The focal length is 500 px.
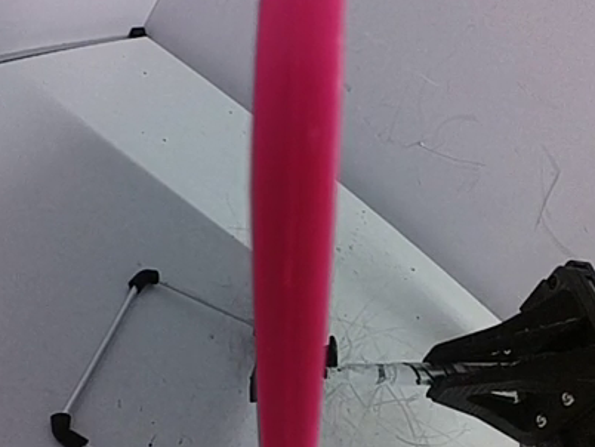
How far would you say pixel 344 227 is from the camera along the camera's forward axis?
2.034ft

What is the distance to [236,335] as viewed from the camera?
14.96 inches

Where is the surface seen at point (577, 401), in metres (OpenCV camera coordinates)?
(0.125, 0.076, 0.189)

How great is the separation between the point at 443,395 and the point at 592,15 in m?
0.58

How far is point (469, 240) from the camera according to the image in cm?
70.1

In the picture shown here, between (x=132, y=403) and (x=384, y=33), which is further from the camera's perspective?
(x=384, y=33)

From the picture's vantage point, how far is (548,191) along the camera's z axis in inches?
25.29

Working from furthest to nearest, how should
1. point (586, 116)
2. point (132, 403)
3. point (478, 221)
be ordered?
point (478, 221) > point (586, 116) > point (132, 403)

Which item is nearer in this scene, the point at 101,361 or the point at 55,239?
the point at 101,361

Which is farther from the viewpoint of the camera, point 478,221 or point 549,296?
point 478,221

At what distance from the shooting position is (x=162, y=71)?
64.6 cm

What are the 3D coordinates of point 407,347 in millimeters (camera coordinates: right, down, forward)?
(116, 128, 508)

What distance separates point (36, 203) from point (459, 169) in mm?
536

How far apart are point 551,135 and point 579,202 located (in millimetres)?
103

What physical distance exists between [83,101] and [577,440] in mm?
515

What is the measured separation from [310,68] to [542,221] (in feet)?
2.33

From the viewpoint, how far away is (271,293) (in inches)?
1.77

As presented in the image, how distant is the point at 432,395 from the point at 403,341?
0.32 metres

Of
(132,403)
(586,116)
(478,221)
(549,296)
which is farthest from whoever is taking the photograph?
(478,221)

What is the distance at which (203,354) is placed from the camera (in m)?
0.35

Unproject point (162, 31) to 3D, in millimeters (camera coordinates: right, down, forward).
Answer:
(-213, -307, 746)

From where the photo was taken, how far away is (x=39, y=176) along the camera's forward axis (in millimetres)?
375

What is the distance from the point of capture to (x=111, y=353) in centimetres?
30.3
